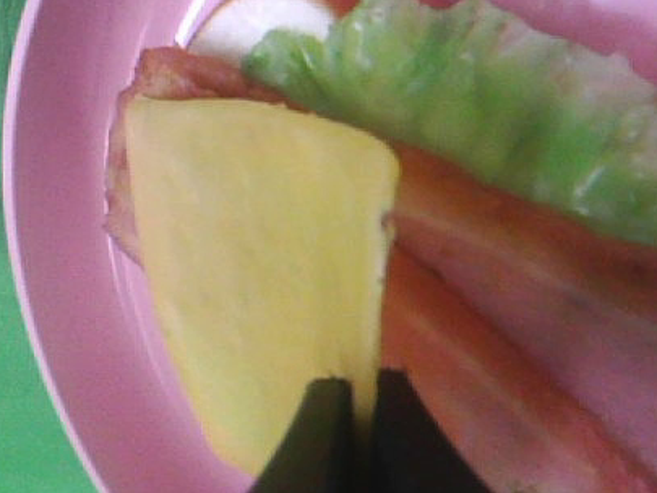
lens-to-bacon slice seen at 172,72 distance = 15.7 centimeters
